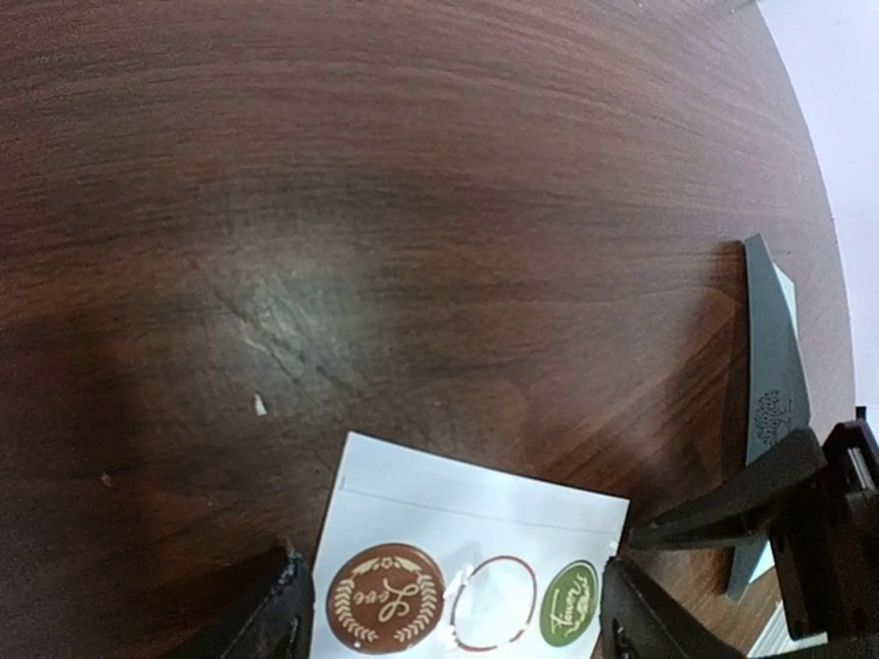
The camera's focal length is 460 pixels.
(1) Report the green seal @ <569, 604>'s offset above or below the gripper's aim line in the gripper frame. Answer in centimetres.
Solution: 5.6 centimetres down
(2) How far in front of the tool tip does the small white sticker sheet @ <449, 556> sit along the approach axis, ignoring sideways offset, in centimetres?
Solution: 2.1 centimetres
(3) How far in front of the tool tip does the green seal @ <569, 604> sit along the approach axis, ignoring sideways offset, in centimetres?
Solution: 2.9 centimetres
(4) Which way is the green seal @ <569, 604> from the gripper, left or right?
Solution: Right
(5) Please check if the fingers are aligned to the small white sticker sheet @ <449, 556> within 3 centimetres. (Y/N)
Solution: Y
